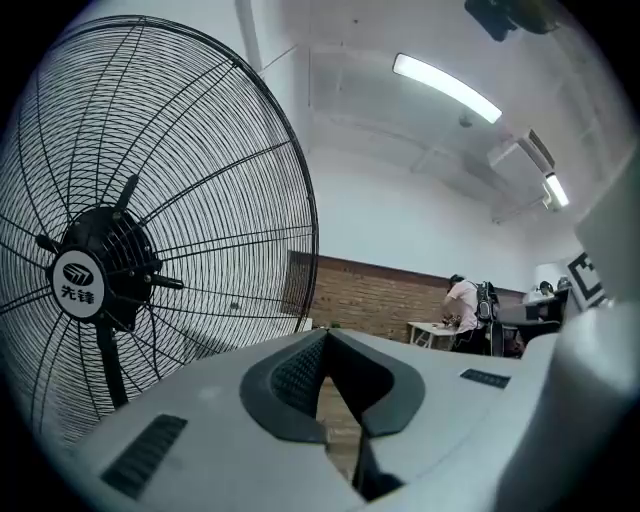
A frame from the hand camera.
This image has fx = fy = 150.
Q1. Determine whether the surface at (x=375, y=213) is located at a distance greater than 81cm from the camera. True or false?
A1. true

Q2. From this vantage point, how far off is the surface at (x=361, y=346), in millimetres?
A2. Roughly 78mm from the viewpoint.

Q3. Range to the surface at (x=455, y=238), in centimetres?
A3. I'd estimate 187.2cm.

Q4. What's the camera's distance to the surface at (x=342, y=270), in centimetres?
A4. I'd estimate 184.4cm.

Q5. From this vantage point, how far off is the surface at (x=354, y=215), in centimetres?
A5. Somewhere near 180.9cm.

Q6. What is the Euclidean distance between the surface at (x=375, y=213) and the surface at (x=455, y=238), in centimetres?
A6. 138.8cm or so.

